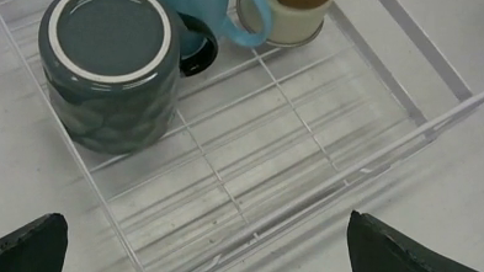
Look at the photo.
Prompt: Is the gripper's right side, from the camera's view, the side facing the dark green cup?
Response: no

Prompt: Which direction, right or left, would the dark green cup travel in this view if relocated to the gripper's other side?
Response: right

